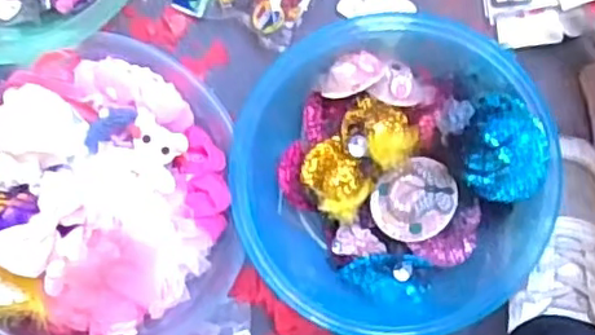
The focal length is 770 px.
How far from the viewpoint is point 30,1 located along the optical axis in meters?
0.585

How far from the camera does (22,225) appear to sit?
0.508 m

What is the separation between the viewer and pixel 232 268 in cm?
56.5

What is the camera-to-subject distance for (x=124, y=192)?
51.4 cm

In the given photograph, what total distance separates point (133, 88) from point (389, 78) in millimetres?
180

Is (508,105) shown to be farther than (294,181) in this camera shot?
No

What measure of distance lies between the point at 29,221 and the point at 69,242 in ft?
0.099

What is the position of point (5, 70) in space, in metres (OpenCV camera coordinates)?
(-0.213, -0.071, 0.570)

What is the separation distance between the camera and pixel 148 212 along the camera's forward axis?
1.706 feet

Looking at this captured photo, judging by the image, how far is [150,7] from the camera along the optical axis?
61.2 cm

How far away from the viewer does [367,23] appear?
0.583m

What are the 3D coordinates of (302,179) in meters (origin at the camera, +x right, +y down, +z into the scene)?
(0.003, 0.009, 0.565)

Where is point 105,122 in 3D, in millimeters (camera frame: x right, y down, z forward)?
(-132, -31, 534)

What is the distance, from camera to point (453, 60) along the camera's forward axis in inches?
22.16

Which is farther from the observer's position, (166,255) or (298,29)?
(298,29)

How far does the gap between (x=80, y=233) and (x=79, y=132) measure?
74 millimetres

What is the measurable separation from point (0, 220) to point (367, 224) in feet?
0.832

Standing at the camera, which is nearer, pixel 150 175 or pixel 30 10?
pixel 150 175

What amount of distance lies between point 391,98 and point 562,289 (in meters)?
0.180

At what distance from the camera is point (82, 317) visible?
51.9cm

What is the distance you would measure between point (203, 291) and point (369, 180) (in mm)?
147
